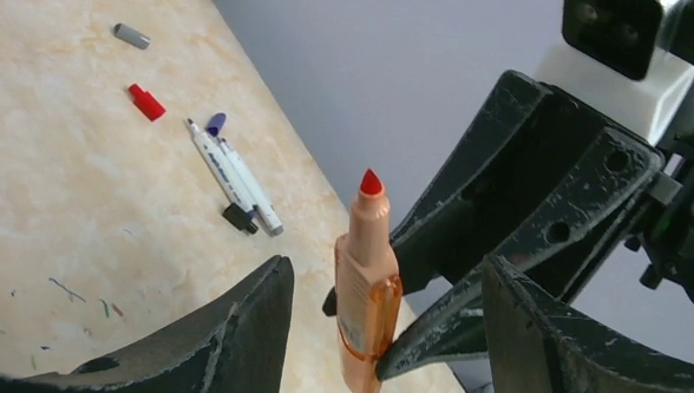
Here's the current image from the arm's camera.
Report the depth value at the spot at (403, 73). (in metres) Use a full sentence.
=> The distance between the camera and the spot at (403, 73) comes out to 0.670 m.
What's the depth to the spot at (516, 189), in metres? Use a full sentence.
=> The spot at (516, 189) lies at roughly 0.215 m from the camera.
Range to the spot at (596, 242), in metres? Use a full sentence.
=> Relative to the camera, the spot at (596, 242) sits at a depth of 0.185 m.
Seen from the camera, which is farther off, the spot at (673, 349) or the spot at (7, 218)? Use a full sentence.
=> From the camera's viewpoint, the farther of the spot at (673, 349) and the spot at (7, 218) is the spot at (673, 349).
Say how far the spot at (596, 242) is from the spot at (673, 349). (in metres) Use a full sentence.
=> The Euclidean distance from the spot at (596, 242) to the spot at (673, 349) measures 0.538 m.
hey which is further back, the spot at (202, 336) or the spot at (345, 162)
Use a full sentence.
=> Ranking the spot at (202, 336) and the spot at (345, 162) by depth, the farther comes out as the spot at (345, 162).
